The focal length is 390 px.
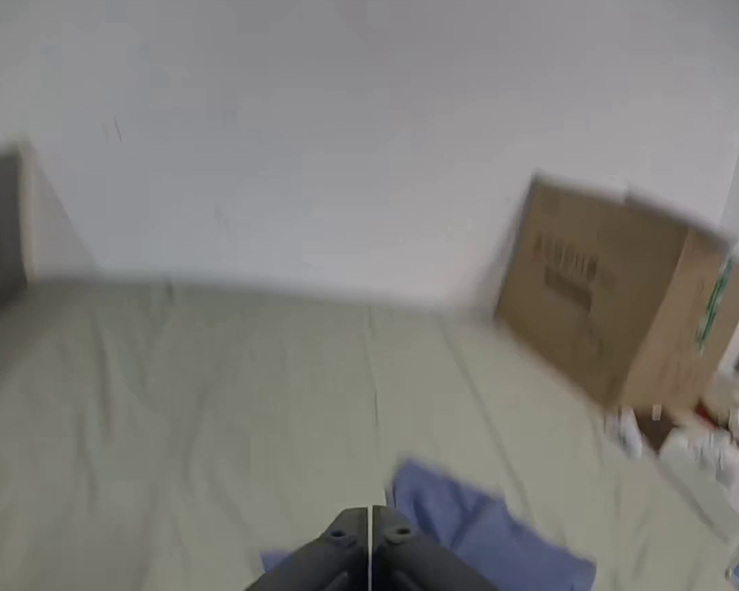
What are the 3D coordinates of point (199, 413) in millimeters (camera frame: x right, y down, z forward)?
(-261, 174, 535)

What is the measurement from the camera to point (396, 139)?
1.05 m

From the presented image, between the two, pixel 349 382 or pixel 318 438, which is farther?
pixel 349 382

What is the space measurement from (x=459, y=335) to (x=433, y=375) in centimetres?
31.0

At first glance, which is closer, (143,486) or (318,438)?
(143,486)

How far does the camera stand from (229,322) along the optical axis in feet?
2.82

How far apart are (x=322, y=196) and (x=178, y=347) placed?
0.57 meters

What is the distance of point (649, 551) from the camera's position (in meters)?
0.40

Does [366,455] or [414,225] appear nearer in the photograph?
[366,455]

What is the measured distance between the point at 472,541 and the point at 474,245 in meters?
0.98

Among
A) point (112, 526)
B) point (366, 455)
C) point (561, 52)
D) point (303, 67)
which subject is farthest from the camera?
point (561, 52)

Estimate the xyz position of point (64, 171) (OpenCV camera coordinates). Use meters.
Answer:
(-0.815, -0.369, 0.813)

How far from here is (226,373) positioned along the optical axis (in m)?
0.65

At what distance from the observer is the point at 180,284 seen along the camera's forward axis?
1.02 meters

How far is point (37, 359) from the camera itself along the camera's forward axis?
1.794 ft

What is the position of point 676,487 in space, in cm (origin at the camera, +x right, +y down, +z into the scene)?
(63.8, 36.6, 56.2)

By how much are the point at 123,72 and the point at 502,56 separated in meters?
1.06

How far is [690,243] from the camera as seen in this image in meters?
0.68

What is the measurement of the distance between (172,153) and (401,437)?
885 mm

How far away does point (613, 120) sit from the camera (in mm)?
1181

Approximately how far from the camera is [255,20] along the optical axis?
827 mm

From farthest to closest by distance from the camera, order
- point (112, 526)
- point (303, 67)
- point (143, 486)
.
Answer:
point (303, 67) → point (143, 486) → point (112, 526)

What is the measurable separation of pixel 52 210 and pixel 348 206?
850mm
